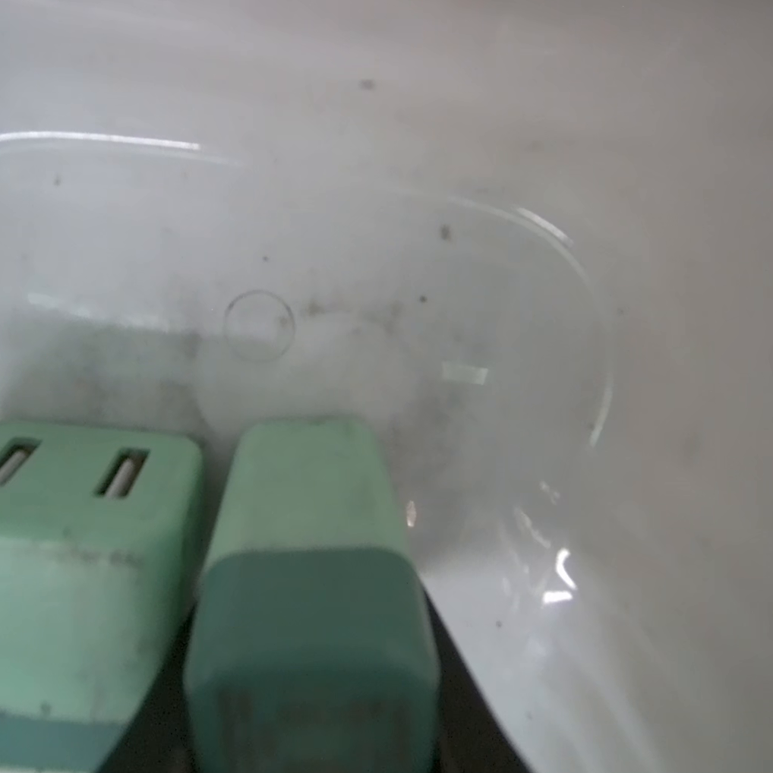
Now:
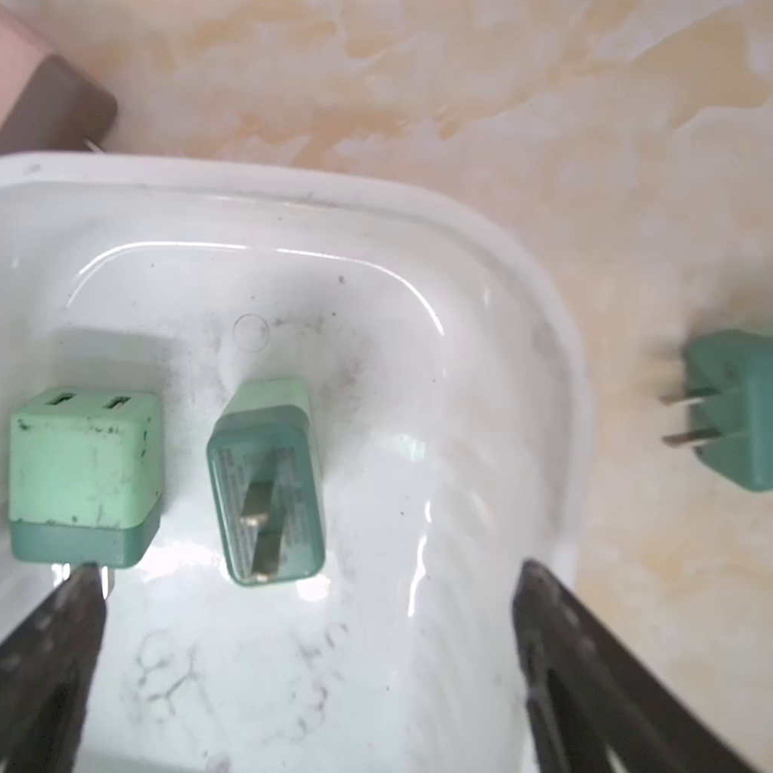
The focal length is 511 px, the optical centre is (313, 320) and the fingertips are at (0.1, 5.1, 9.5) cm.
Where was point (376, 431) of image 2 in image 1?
[473, 505]
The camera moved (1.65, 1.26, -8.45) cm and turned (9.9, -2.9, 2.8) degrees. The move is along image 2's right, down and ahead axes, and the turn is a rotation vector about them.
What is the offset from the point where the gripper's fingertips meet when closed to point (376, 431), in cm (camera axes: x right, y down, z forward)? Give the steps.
In image 1: (473, 505)
Lens distortion: small
Corrected for the turn = (473, 505) rotated by (-9.9, 2.9, -2.8) degrees = (529, 608)
Parallax in y = 608 - 431 = 177 px
Pixels from centre = 608 - 320 = 288 px
Depth = (focal length * move down - pixels from centre * move ahead) / parallax = (511 * 1.26 - 288 * (-8.45)) / 177 = (643.86 - (-2433.6)) / 177 = 3077.46 / 177 = 17.4 cm
Right of the camera ≈ 2.1 cm
Down from the camera ≈ 3.5 cm
Offset = (right, down, depth) - fingertips = (2.1, 3.5, 17.4) - (0.1, 5.1, 9.5) = (2.0, -1.6, 7.9) cm
Is that point where the fingertips would close? no
